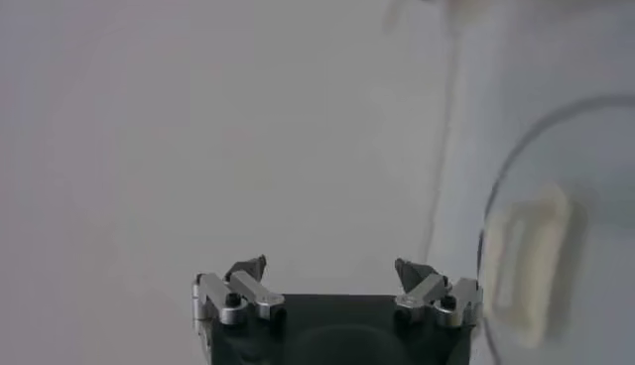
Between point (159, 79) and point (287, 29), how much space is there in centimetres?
25.0

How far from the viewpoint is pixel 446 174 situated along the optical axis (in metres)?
0.522

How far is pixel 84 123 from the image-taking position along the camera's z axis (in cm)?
60.2

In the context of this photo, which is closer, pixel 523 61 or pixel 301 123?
pixel 523 61

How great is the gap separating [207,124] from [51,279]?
0.445 meters

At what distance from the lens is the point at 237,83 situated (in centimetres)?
58.7

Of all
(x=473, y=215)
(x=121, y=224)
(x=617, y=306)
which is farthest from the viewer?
(x=121, y=224)

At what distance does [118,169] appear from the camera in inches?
24.08

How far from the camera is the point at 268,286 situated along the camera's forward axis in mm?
633

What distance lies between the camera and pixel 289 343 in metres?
0.128

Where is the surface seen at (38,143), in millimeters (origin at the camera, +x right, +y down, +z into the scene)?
(-530, -77, 608)

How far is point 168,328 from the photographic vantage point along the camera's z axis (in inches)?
25.54

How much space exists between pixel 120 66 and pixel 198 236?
13.44 inches

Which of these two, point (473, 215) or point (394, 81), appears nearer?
point (473, 215)

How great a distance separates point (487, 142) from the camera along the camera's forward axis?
0.397 m

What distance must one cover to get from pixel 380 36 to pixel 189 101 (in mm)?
363

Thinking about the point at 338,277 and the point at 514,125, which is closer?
the point at 514,125

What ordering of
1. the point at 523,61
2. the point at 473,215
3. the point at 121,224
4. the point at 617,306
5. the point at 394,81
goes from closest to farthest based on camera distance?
the point at 617,306 < the point at 523,61 < the point at 473,215 < the point at 394,81 < the point at 121,224

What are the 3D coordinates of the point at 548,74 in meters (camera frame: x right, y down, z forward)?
(0.207, -0.099, 0.291)

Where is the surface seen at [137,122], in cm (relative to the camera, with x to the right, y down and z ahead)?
(-33.6, -11.4, 60.0)

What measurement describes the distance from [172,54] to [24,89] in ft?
0.937

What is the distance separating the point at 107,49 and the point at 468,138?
0.631m

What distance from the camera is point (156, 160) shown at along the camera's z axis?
608mm
